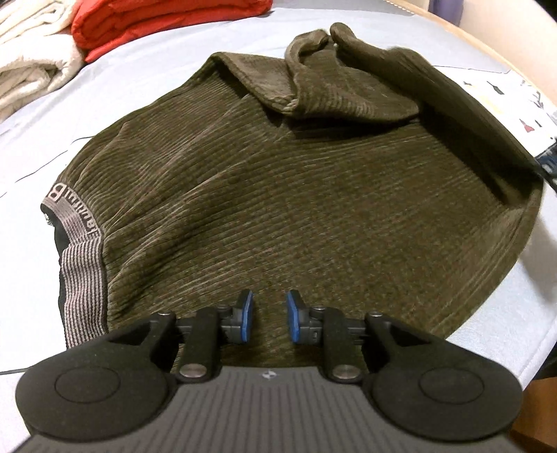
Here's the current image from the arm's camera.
[request] In this picture, how far from the camera is the waistband @ (81, 264) (centimetres)?
[reply] 17.5
[request] Depth of the surface at (251, 139) from the viewer (centimetres)?
[reply] 25.2
[request] which is deeper the surface at (437, 314) or the surface at (227, 33)
[reply] surface at (227, 33)
[request] Camera-to-surface at (246, 284) range (centimetres)?
[reply] 19.1
[request] I'd like the distance from the camera to the surface at (84, 112). (Unit: centimetres)
[reply] 36.2
[request] what is distance of the surface at (174, 121) to the camera
(Unit: centimetres)
[reply] 29.5
[request] So how far away from us is the surface at (444, 348) in this picture (centimetres)?
[reply] 6.2
